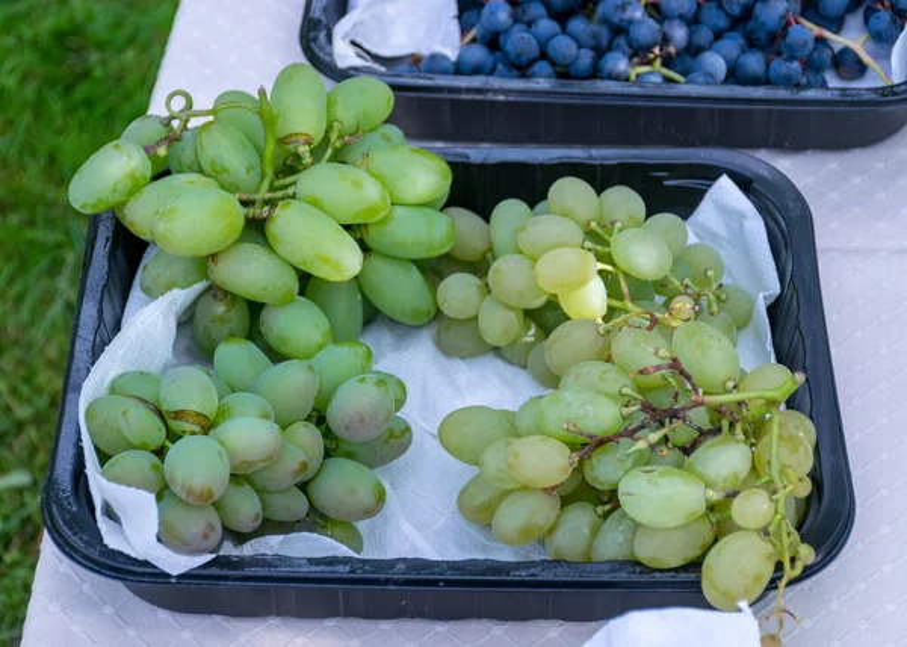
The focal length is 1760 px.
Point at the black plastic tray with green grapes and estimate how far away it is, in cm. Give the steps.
Pixel: (472, 578)
Edge pixels: (55, 541), (823, 324)
Apparent size = √((823 − 55)² + (541 − 324)²) = 798 px
Actual size ≈ 24.0 cm
Depth = focal length × actual size ÷ apparent size = 1760 × 24.0 ÷ 798 = 52.9 cm
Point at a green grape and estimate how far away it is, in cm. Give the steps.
Pixel: (313, 242)
Edge pixels: (272, 215), (359, 271)
Apparent size = √((359 − 272)² + (271 − 215)²) = 103 px
Actual size ≈ 3.3 cm
Depth = focal length × actual size ÷ apparent size = 1760 × 3.3 ÷ 103 = 56.4 cm
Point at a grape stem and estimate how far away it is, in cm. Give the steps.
Pixel: (268, 145)
Edge pixels: (260, 206), (263, 88)
Apparent size = √((263 − 260)² + (206 − 88)²) = 118 px
Actual size ≈ 3.8 cm
Depth = focal length × actual size ÷ apparent size = 1760 × 3.8 ÷ 118 = 56.7 cm
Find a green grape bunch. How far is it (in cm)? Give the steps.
Pixel: (625, 395)
Edge pixels: (461, 209), (779, 635)
Apparent size = √((779 − 461)² + (635 − 209)²) = 532 px
Actual size ≈ 16.0 cm
Depth = focal length × actual size ÷ apparent size = 1760 × 16.0 ÷ 532 = 52.9 cm
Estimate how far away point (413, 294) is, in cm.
59.6
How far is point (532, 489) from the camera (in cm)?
53.0
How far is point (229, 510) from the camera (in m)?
0.520
